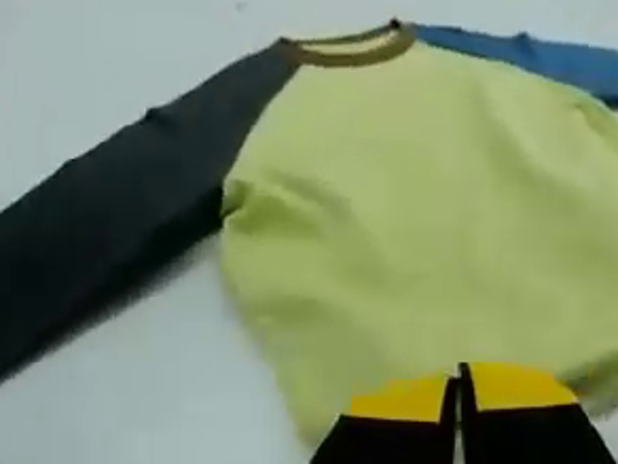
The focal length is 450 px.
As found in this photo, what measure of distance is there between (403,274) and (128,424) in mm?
152

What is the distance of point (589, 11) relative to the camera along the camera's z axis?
496 mm

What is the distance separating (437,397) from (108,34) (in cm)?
47.2

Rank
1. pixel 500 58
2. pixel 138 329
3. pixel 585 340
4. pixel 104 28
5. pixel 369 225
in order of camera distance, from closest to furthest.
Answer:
1. pixel 585 340
2. pixel 138 329
3. pixel 369 225
4. pixel 500 58
5. pixel 104 28

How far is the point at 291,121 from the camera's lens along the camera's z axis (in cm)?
30.1

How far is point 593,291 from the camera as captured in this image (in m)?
0.18

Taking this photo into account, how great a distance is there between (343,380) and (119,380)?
0.341 feet

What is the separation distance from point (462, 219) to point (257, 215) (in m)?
0.11

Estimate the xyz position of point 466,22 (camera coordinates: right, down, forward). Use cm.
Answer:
(16.5, -23.1, 43.3)

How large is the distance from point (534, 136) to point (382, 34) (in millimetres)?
186

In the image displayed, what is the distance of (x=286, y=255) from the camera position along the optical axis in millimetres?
228

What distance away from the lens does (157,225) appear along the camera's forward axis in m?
0.23

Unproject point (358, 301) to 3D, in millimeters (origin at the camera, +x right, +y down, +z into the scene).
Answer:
(22, 32, 208)

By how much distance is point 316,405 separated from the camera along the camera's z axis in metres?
0.18

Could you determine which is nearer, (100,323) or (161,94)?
(100,323)

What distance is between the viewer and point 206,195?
236 mm

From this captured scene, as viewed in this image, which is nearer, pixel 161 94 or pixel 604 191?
pixel 604 191

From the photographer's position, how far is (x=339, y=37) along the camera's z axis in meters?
0.40

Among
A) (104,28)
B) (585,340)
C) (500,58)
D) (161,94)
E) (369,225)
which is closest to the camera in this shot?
(585,340)

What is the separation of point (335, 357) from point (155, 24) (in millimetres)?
402

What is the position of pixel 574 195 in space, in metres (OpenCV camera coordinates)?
(0.162, -0.019, 0.241)

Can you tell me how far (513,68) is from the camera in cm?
35.6

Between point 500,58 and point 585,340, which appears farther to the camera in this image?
point 500,58
